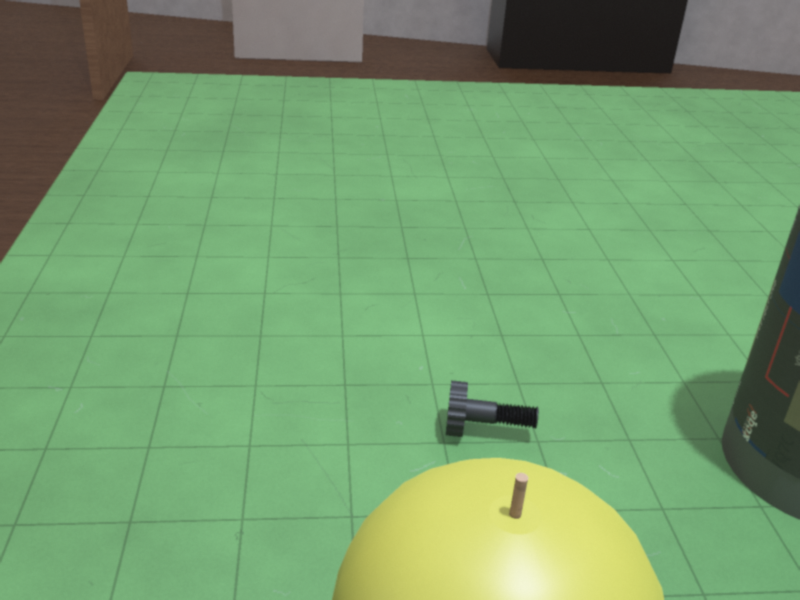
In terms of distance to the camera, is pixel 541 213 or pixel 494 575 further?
pixel 541 213

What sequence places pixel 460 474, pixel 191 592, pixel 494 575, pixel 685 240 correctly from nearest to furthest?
pixel 494 575
pixel 460 474
pixel 191 592
pixel 685 240

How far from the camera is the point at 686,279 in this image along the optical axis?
0.397m

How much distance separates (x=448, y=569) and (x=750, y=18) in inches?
143.14

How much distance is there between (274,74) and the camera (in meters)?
2.991

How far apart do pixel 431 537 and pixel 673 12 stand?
3374mm

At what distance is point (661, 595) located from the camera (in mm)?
175

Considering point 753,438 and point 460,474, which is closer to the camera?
point 460,474

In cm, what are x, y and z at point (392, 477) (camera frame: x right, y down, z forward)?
(-0.2, 5.8, 27.1)

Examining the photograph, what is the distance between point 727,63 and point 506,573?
3.656 metres

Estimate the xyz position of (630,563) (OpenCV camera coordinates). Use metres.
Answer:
(0.046, 0.053, 0.167)

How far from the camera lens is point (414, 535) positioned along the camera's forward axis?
167mm

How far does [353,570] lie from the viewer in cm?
17.4

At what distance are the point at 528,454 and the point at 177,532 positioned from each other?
118 mm

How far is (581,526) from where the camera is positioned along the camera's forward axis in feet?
0.551

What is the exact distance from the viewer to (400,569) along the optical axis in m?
0.163

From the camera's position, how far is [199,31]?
344.2 centimetres

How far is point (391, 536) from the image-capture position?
0.170 m

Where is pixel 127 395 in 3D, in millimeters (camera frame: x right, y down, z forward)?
(-98, 34, 299)

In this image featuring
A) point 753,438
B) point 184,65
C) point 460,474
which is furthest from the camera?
point 184,65

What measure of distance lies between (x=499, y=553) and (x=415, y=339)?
0.604 ft

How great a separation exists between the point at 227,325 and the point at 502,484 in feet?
0.630
